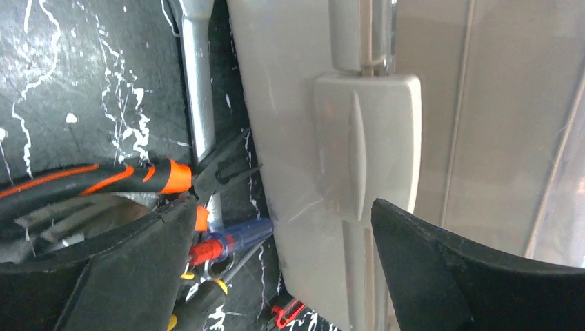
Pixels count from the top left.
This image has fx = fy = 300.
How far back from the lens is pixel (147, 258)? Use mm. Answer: 99 mm.
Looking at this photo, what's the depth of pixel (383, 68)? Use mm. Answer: 141 mm.
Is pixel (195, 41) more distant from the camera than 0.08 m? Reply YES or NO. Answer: YES.
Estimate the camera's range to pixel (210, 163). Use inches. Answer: 8.0 in.
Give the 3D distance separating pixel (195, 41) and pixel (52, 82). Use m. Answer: 0.080 m.
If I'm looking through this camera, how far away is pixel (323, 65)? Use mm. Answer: 161 mm.
